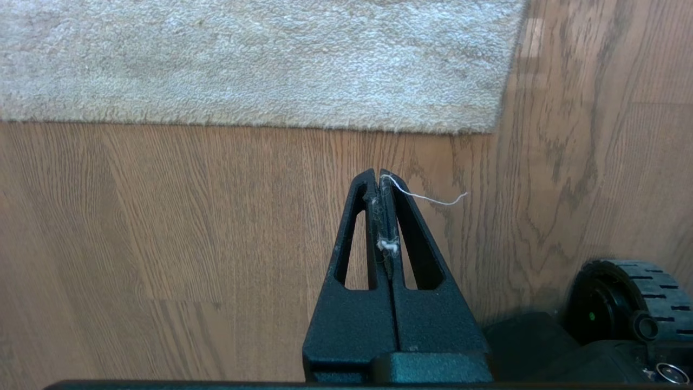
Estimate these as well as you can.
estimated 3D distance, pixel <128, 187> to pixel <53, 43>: 185 millimeters
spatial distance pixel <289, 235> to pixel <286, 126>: 158 millimeters
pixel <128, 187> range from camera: 476 millimeters
